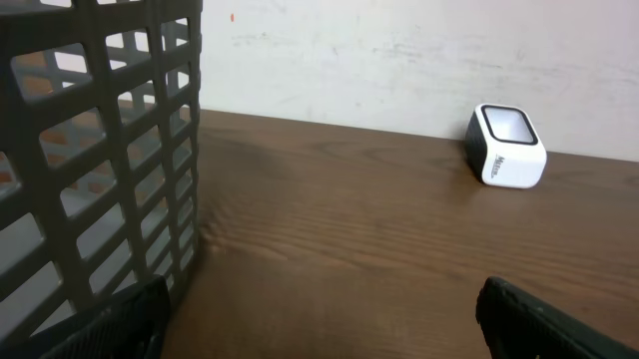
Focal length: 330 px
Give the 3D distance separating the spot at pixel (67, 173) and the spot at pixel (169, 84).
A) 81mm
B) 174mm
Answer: A) 81mm
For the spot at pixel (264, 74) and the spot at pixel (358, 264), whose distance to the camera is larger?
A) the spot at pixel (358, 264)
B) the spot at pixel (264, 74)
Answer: B) the spot at pixel (264, 74)
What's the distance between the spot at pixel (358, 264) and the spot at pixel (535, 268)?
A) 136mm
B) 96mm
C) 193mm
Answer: C) 193mm
